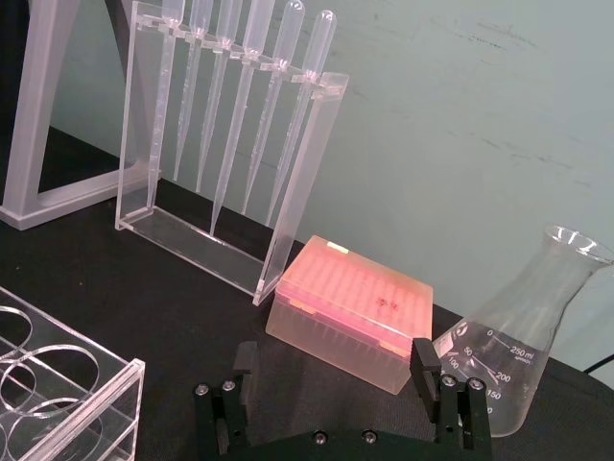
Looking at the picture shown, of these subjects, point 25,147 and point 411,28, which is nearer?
point 25,147

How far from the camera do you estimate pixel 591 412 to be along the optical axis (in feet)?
1.07

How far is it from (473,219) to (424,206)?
0.08 m

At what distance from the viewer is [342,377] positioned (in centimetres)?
27.9

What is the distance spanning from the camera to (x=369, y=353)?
0.27 metres

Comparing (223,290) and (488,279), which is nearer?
(223,290)

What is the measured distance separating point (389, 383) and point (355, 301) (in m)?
0.07

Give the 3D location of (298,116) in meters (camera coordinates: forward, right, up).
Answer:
(0.271, -0.005, 0.082)

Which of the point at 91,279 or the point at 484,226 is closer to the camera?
the point at 91,279

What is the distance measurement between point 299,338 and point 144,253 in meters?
0.16

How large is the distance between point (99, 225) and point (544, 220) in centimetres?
61.6

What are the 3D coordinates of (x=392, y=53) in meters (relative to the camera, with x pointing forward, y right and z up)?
(0.576, 0.133, 0.273)

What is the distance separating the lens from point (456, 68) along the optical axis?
55.4 cm

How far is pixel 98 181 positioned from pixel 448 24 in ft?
1.67

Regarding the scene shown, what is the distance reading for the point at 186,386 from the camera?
0.24 metres

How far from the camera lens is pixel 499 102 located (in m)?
0.55

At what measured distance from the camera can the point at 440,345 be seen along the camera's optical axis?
0.28 metres

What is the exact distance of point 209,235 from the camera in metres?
0.38

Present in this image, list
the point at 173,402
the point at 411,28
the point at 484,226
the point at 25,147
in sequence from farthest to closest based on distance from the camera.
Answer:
the point at 484,226 → the point at 411,28 → the point at 25,147 → the point at 173,402

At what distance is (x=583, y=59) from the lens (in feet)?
1.64

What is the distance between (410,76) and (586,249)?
1.401 ft

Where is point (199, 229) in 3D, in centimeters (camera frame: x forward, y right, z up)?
(37.8, -10.7, 0.2)

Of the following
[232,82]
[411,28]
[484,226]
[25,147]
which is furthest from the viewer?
[232,82]
